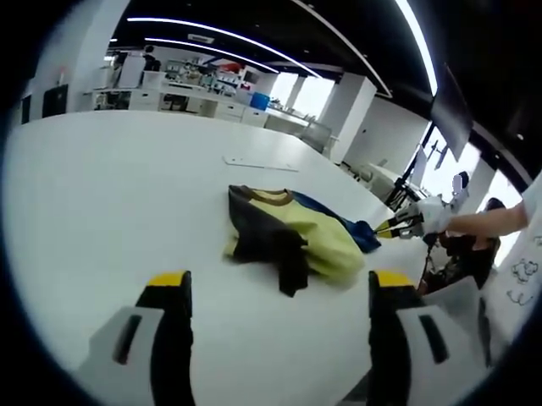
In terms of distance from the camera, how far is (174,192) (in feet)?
1.02

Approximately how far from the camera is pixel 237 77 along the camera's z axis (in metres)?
5.22

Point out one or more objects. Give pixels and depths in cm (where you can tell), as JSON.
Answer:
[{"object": "thin pale strip", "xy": [261, 163], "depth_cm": 60.2}, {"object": "broad white table", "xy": [102, 194]}]

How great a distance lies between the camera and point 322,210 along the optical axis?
465 mm

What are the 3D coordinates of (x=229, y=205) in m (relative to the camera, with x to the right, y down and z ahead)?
(-0.094, 0.013, 0.339)

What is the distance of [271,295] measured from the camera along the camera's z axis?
220 millimetres

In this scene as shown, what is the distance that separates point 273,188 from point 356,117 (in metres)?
4.74

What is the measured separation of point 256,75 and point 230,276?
5.93 m

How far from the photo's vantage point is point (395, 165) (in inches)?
164.78

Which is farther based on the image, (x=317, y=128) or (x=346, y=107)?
(x=346, y=107)

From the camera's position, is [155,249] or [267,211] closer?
[155,249]

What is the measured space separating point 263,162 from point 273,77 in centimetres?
775.7

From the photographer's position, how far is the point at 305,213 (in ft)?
1.39

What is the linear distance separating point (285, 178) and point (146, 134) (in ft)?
1.71

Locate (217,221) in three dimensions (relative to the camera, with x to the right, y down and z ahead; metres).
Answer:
(-0.108, 0.040, 0.302)

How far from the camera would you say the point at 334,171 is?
916mm

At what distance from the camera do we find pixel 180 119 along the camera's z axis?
28.67 inches

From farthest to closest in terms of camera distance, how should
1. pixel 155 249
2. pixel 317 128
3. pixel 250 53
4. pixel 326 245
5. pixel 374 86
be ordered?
1. pixel 250 53
2. pixel 374 86
3. pixel 317 128
4. pixel 326 245
5. pixel 155 249
